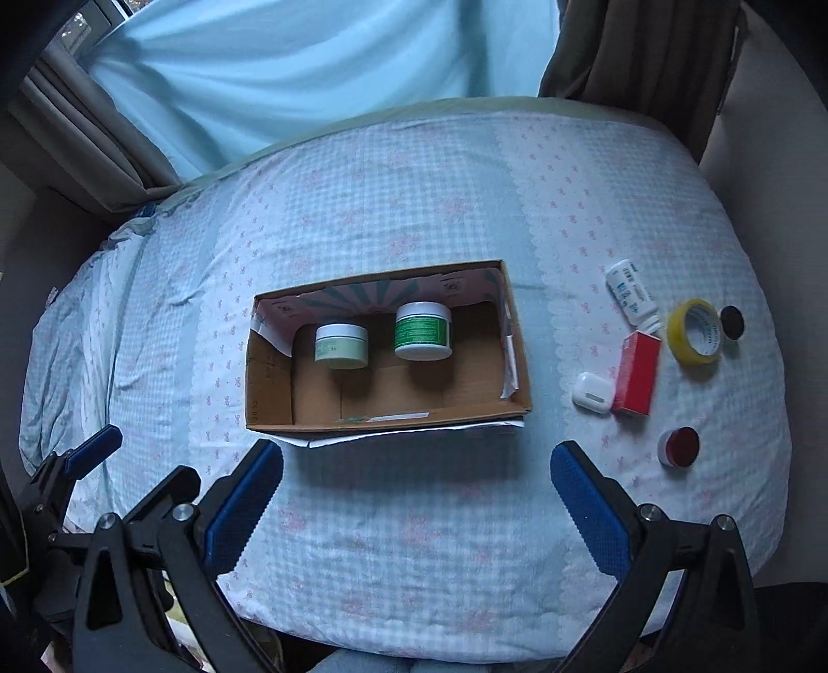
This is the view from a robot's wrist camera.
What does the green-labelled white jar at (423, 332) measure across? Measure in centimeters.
Probably around 6.4 cm.
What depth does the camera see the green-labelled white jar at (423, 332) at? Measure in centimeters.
I'd estimate 35.5 cm.
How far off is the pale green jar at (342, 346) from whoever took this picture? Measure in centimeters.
Maybe 37.2 cm.
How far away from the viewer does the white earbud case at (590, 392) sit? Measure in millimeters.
Maybe 345 mm.
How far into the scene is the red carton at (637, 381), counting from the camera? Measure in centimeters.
31.6 cm from the camera.
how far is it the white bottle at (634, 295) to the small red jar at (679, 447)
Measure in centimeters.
That's roughly 20.5 cm.
